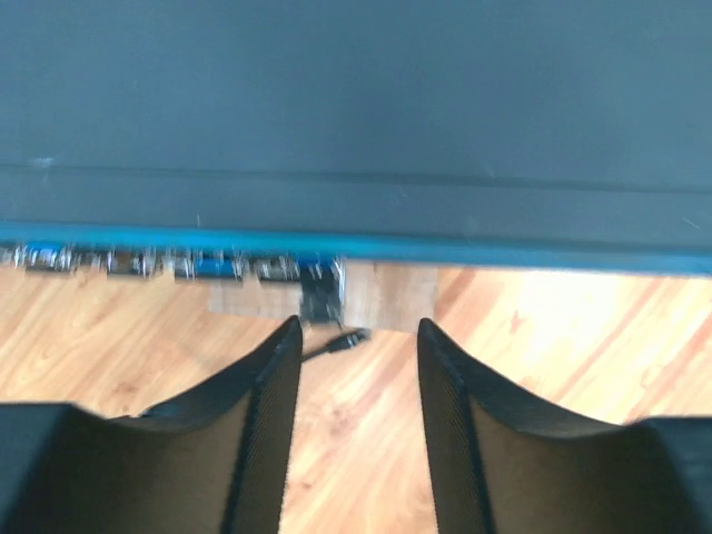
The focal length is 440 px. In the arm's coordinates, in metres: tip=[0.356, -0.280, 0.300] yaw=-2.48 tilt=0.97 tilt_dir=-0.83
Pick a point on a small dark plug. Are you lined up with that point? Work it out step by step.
Small dark plug: pixel (318, 299)
Going straight down, the gripper lands at: (394, 320)
Gap right in the image: about -0.010 m
Gap up in the image: about 0.009 m
Image right, in the arm's axes = (cos(yaw), sin(yaw)) = (cos(-2.48), sin(-2.48)) = (-0.789, -0.614)
Image up, in the arm's axes = (-sin(yaw), cos(yaw)) = (0.614, -0.789)
Move = gap right * image right + gap up * image up = -0.010 * (-0.789, -0.614) + 0.009 * (0.614, -0.789) = (0.013, -0.001) m
Target = tip + move = (0.356, -0.280) + (0.013, -0.001) = (0.369, -0.281) m
Length of the move = sqrt(0.013^2 + (-0.001)^2) = 0.013 m
Lined up (within 0.02 m)? 0.013 < 0.02, so yes
